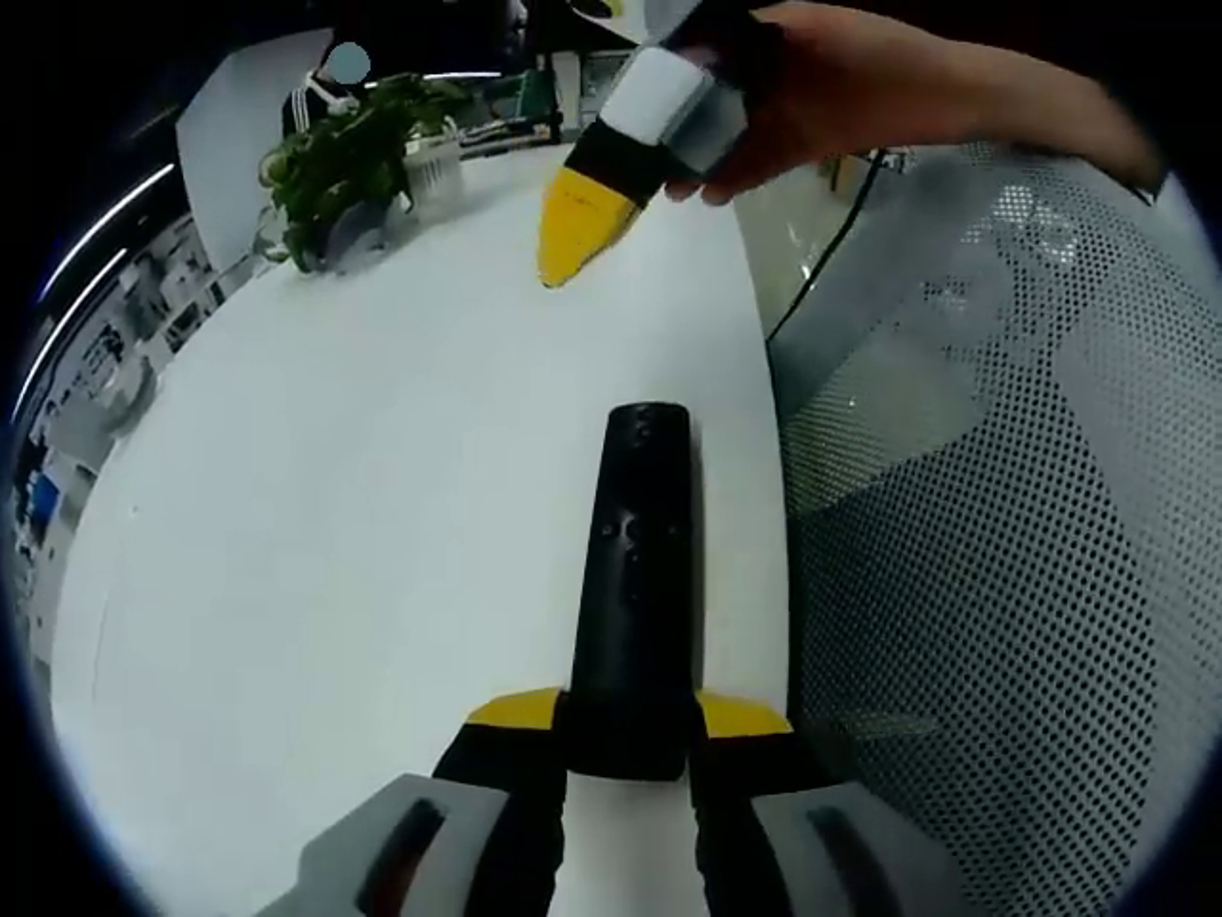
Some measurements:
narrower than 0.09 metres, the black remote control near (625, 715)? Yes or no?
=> Yes
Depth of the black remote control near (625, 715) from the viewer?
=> Maybe 103 millimetres.
